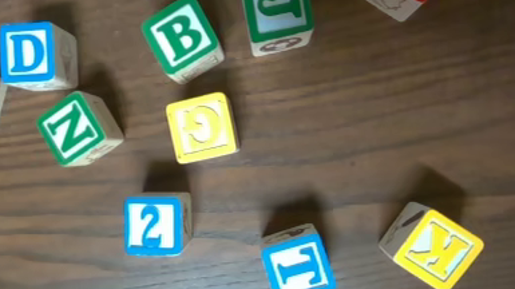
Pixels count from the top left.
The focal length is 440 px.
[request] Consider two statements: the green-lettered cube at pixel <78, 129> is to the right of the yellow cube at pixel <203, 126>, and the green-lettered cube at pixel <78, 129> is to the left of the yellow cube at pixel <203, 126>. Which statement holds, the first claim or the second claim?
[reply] the second claim
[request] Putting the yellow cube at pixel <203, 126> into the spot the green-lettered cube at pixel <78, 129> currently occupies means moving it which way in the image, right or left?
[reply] left
